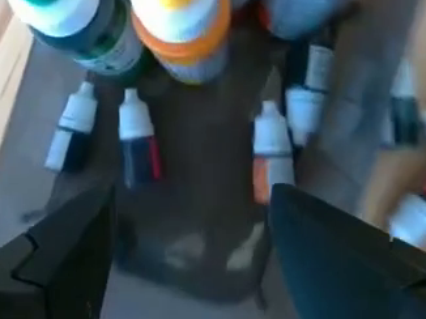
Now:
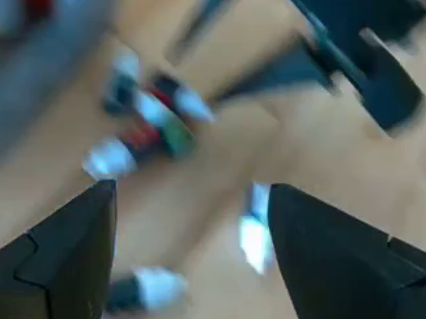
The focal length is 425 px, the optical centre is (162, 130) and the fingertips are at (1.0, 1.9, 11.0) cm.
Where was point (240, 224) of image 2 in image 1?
out of view
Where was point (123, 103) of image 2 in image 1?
[406, 139]
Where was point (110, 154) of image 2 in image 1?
[411, 220]
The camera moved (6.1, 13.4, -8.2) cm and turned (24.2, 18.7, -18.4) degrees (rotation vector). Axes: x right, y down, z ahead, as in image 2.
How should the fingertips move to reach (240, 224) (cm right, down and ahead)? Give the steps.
Same point in image 1: out of view, so can't triangulate
Depth by eye ≈ 26.2 cm
Right of the camera = (x - centre x) · depth / focal length = (240 - 162) · 26.2 / 425 = 4.8 cm
Down from the camera = (y - centre y) · depth / focal length = (224 - 130) · 26.2 / 425 = 5.8 cm
From the fingertips = (right, down, depth) - fingertips = (4.8, 5.8, 26.2) - (1.0, 1.9, 11.0) = (3.8, 3.9, 15.2) cm
Between the fingers? no
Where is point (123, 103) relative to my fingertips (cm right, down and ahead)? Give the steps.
Same point in image 1: (406, 139)
Lens distortion: small
With the camera's turn undone = (406, 139) rotated by (-24.2, -18.7, 18.4) degrees = (222, 376)
Parallax in y = 376 - 103 = 273 px
Pixels from centre = 376 - 130 = 246 px
Depth = (focal length · move down - pixels from centre · move ahead) / parallax = (425 · 13.4 - 246 · (-8.2)) / 273 = (5695 - (-2017.2)) / 273 = 7712.2 / 273 = 28.2 cm
Right of the camera = (x - centre x) · depth / focal length = (123 - 162) · 28.2 / 425 = -2.6 cm
Down from the camera = (y - centre y) · depth / focal length = (103 - 130) · 28.2 / 425 = -1.8 cm
From the fingertips = (right, down, depth) - fingertips = (-2.6, -1.8, 28.2) - (1.0, 1.9, 11.0) = (-3.6, -3.7, 17.2) cm
Between the fingers? no
